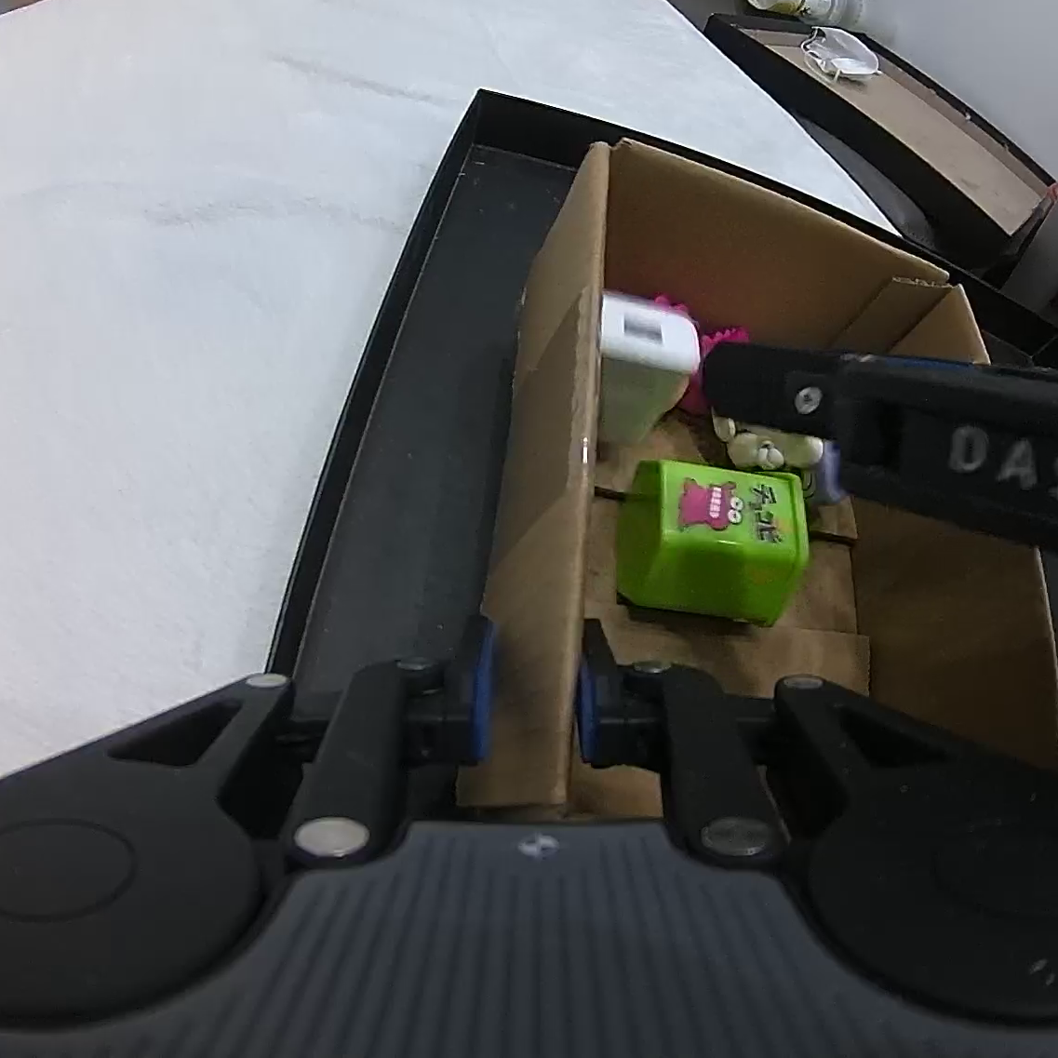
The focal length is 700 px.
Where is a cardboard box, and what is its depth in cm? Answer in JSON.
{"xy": [922, 614], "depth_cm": 20.2}
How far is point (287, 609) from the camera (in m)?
0.176
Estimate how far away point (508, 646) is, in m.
0.149
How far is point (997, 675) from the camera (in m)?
0.163
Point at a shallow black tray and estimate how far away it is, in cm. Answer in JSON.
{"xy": [395, 547], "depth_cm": 22.3}
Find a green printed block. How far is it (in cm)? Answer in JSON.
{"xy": [705, 539], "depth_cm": 19.2}
